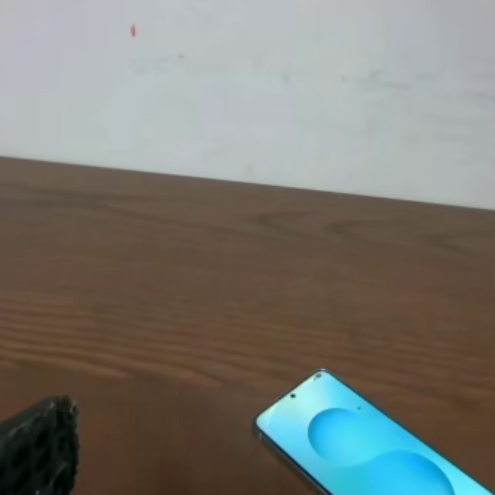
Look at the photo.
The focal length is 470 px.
(1) Is the phone at column 383, row 476 left or right of the gripper, and by how much? (Unit: centimeters) Count right as positive.
Solution: +4.8
(2) The phone at column 383, row 476: still ahead of the fingertips after they advance 5 centimetres in the direction they face?
Solution: yes
